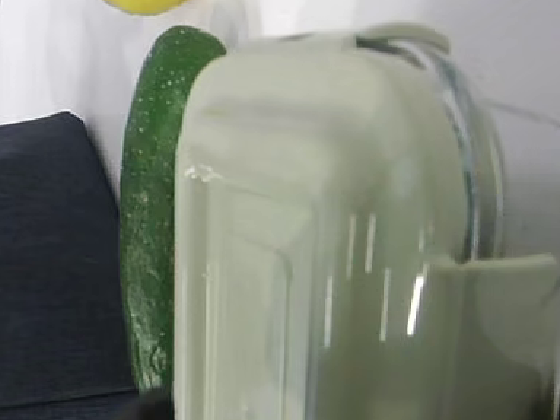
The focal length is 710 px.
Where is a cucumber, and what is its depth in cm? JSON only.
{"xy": [158, 180], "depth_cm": 27.4}
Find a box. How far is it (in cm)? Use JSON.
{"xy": [334, 253], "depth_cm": 10.7}
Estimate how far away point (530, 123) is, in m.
0.161
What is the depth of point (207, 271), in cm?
15.8
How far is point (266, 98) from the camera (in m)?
0.127
